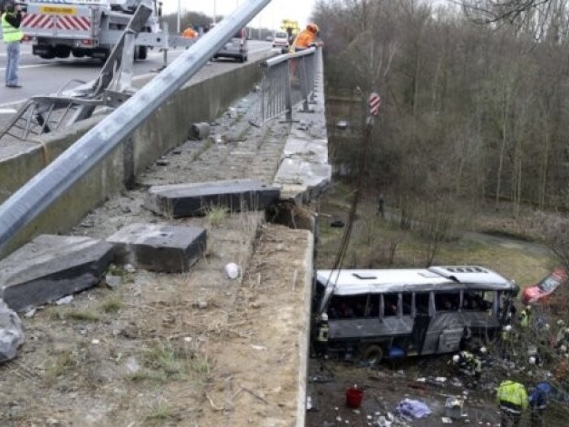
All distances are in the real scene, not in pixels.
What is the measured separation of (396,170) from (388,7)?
11.9 m

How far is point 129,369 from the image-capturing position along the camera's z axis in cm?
285

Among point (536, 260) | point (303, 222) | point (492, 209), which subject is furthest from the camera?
point (492, 209)

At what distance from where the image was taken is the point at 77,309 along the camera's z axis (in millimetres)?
3337

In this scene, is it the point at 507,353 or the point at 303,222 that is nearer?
the point at 303,222

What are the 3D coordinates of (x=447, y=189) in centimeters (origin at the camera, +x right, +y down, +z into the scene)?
(842, -127, 3524)

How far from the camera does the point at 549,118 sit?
35302 millimetres

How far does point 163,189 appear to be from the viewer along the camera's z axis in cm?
526

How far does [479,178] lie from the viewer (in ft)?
119

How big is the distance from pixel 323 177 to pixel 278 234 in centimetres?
174

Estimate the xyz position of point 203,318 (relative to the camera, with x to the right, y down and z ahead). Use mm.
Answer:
(-398, 516, 3348)

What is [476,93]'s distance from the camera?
3844cm

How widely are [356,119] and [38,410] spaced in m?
41.2

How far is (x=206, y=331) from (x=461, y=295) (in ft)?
55.2

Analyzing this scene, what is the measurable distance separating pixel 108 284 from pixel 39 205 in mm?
2270

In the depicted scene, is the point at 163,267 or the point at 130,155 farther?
the point at 130,155

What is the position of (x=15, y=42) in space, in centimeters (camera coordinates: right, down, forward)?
(-508, -324, 1291)

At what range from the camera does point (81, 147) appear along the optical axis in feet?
5.25

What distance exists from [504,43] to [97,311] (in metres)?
34.0

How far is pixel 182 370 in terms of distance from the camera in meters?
2.81

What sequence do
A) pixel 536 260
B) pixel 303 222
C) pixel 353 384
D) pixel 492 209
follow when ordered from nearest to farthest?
pixel 303 222
pixel 353 384
pixel 536 260
pixel 492 209

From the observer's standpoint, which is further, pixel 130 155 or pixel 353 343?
pixel 353 343

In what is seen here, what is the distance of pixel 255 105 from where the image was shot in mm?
13042
